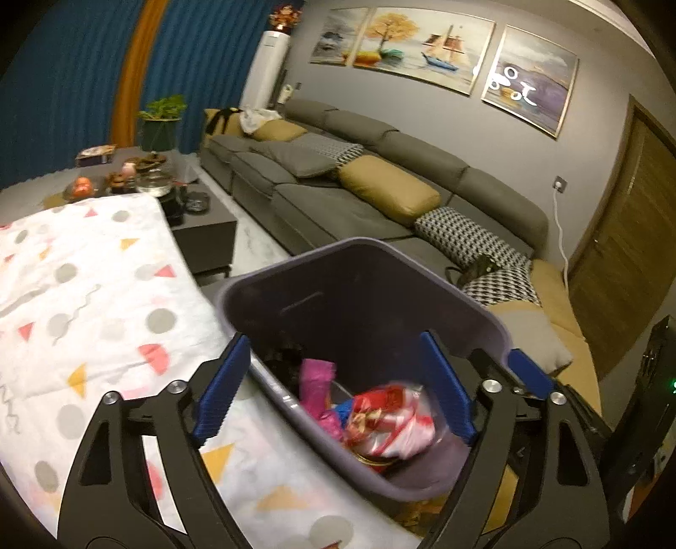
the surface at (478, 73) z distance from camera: 4.0 feet.
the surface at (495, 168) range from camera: 4.5 feet.
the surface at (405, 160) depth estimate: 5.3 feet.
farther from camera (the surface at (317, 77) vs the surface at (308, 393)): The surface at (317, 77).
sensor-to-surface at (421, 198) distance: 4.5 feet.
